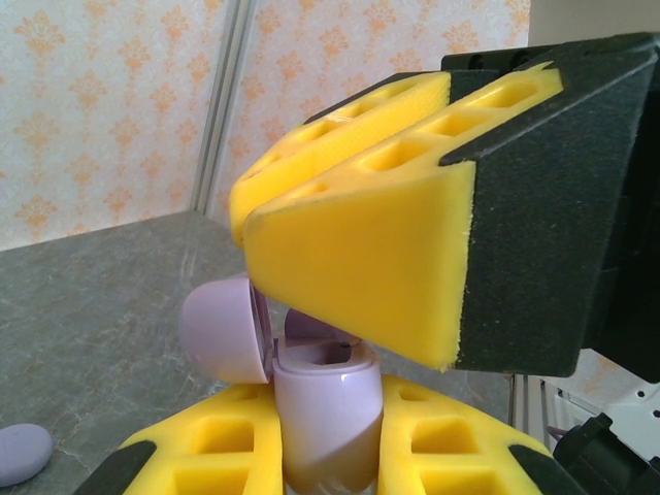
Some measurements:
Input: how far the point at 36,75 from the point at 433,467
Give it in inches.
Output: 26 in
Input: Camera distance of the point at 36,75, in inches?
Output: 21 in
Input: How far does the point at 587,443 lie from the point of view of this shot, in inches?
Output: 14 in
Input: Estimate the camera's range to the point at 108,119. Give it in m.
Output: 0.65 m
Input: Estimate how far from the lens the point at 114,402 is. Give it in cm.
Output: 40 cm
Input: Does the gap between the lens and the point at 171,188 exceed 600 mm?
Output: yes
